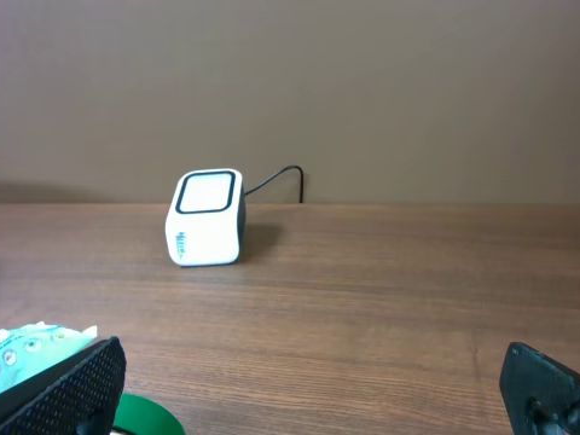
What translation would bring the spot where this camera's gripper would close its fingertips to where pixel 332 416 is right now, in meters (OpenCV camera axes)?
(0.027, 0.113, 0.194)

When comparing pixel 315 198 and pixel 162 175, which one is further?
pixel 162 175

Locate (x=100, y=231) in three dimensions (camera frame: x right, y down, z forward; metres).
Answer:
(-0.293, 0.022, 0.626)

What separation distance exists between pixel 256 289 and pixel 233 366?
0.112 m

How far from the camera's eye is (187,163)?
0.667 meters

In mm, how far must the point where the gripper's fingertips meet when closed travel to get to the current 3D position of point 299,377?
251

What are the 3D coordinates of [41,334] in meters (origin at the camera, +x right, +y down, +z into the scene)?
(-0.212, 0.100, 0.346)

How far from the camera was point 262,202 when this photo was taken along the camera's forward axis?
67.0 cm

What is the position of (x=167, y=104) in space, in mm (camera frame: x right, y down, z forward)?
(-192, -178, 626)

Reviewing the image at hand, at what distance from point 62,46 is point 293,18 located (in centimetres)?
36.6

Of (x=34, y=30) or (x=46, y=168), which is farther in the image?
(x=46, y=168)

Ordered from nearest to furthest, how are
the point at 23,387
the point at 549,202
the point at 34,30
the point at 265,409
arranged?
the point at 23,387 → the point at 265,409 → the point at 549,202 → the point at 34,30

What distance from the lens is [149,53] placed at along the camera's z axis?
0.594 metres

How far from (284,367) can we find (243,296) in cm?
11.6

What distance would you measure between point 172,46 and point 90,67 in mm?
147

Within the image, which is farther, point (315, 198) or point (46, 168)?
point (46, 168)

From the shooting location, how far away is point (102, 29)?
1.945 ft

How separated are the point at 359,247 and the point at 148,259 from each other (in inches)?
11.04

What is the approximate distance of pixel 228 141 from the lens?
63.3cm

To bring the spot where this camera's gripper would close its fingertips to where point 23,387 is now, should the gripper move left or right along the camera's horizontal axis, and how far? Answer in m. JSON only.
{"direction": "left", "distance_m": 0.052}

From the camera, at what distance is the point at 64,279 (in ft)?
1.658

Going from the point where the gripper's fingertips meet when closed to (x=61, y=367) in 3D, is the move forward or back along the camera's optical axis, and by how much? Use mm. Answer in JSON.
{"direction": "back", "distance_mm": 17}

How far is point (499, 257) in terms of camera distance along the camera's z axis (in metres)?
0.452

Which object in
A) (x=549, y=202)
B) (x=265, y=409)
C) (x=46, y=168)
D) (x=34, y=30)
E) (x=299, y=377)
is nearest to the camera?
(x=265, y=409)

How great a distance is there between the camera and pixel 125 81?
624mm

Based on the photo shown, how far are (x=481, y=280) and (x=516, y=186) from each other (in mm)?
228

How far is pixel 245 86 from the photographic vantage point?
0.585 metres
